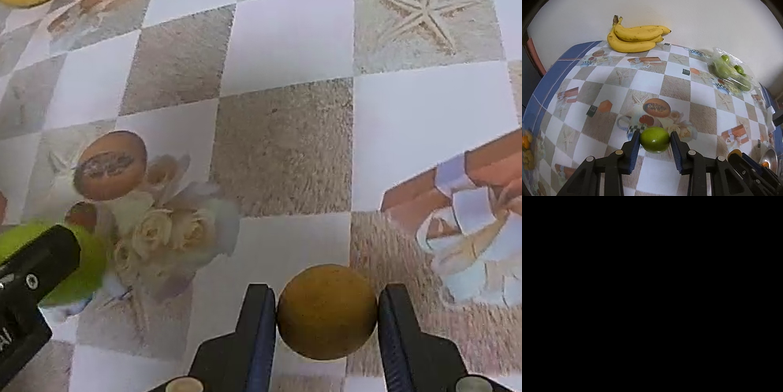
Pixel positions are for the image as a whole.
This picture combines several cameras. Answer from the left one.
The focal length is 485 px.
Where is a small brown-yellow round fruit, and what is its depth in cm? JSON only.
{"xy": [327, 312], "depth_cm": 11.5}
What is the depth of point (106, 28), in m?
0.289
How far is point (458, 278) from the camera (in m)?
0.161
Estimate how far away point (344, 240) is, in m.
0.180
